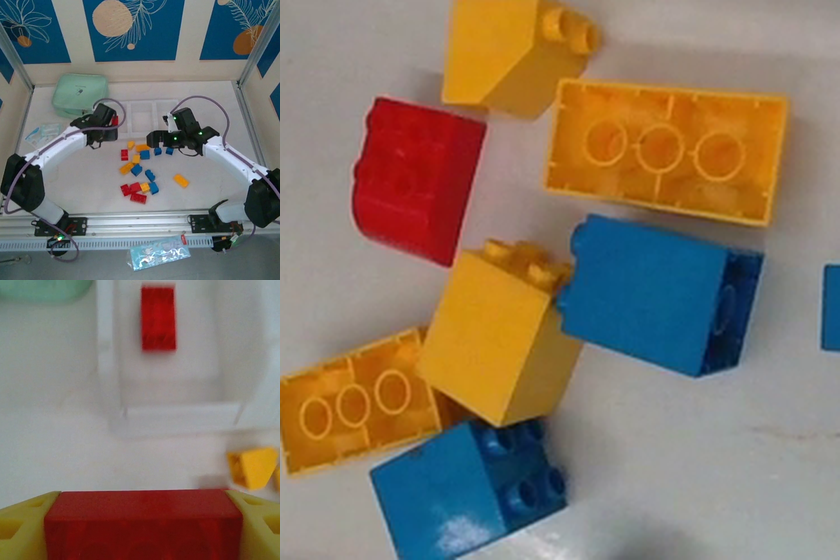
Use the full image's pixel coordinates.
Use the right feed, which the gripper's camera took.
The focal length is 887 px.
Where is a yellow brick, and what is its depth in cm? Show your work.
Position in the image: (508, 50)
Edges: (446, 43), (586, 63)
Size in pixels = sqrt((586 - 446)**2 + (63 - 43)**2) = 141 px
True size ~ 4.1 cm
Depth = focal length * true size / size in pixels = 887 * 4.1 / 141 = 25.8 cm
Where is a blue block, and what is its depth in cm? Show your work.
Position in the image: (659, 293)
Edges: (571, 275), (747, 320)
Size in pixels = sqrt((747 - 571)**2 + (320 - 275)**2) = 182 px
True size ~ 4.8 cm
Depth = focal length * true size / size in pixels = 887 * 4.8 / 182 = 23.4 cm
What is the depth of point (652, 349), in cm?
21.4
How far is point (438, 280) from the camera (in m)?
0.285
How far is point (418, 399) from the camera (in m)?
0.262
